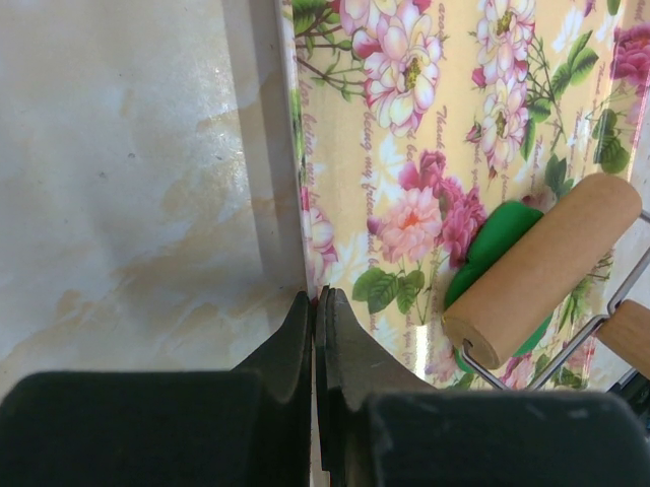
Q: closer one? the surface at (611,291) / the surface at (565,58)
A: The closer one is the surface at (565,58).
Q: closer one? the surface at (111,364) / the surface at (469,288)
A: The closer one is the surface at (111,364).
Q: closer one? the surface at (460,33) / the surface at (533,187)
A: The closer one is the surface at (460,33).
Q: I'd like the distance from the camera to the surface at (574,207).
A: Around 19.1 cm.
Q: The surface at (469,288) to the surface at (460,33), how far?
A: Best guess: 10.0 cm.
